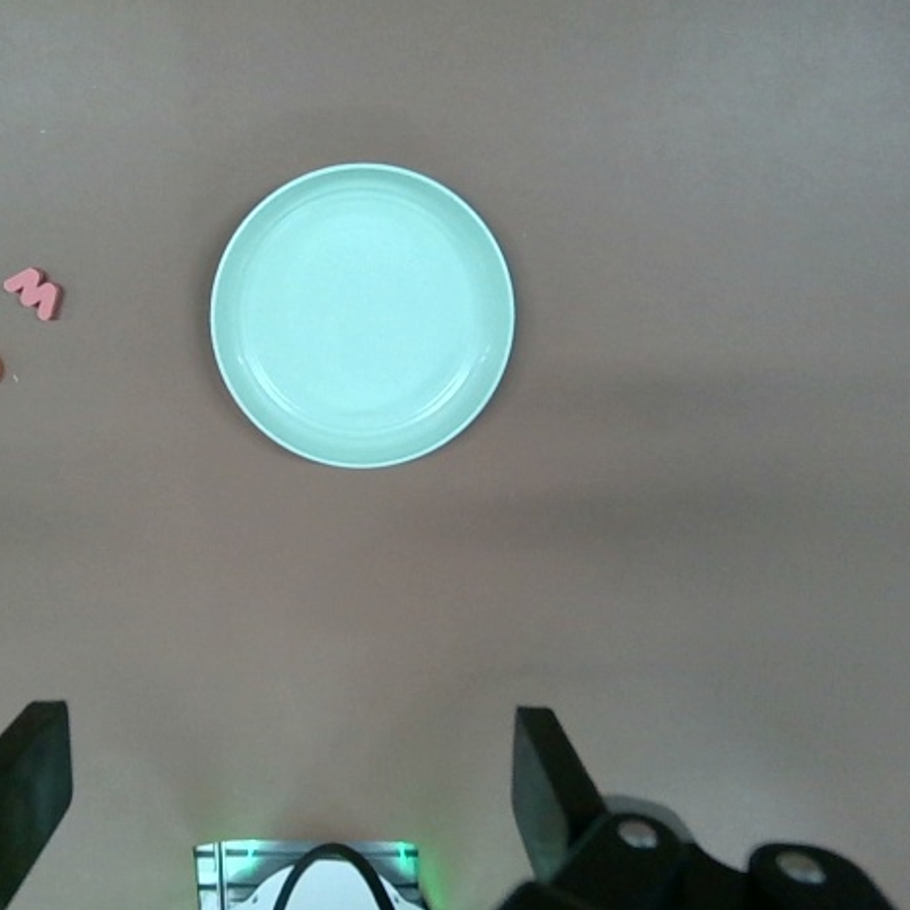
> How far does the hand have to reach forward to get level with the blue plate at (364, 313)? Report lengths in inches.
The blue plate: 14.3 inches.
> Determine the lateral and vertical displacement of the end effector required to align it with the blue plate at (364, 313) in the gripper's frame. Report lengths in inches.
It's 1.0 inches right and 4.3 inches up.
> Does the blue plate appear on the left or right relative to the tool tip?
Right, I think.
